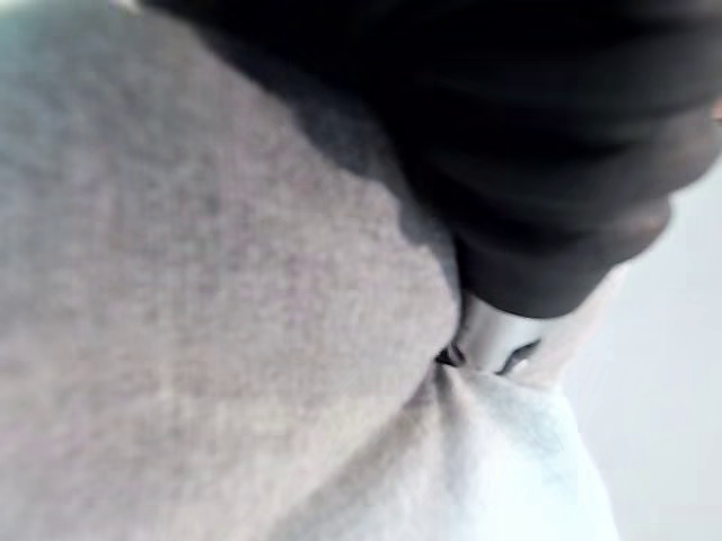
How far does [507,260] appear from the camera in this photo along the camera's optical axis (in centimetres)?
6.7

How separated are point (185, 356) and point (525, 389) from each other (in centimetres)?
8.5

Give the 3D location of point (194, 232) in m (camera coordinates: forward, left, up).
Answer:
(0.064, 0.033, 0.009)

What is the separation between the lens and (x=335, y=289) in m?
0.069

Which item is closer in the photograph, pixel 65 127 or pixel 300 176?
pixel 65 127

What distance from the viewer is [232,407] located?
6.4 centimetres

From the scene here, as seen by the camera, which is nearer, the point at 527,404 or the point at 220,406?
the point at 220,406

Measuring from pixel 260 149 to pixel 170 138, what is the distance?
16 mm

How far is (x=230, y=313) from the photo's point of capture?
0.210ft

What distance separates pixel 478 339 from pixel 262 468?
54 mm

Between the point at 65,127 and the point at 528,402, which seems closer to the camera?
the point at 65,127

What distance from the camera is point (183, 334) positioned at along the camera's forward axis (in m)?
0.062

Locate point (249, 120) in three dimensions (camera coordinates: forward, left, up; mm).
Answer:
(69, 24, 33)

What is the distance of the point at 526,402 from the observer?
0.309 ft

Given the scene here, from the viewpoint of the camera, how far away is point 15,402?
2.09 inches

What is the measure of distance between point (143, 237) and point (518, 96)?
6.4 centimetres

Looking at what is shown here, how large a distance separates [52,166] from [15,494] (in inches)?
1.97

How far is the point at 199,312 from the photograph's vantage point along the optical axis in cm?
6.3

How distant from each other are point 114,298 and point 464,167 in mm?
64

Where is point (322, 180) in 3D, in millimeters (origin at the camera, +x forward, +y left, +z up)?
(77, 11, 23)

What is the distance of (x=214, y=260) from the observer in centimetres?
6.4
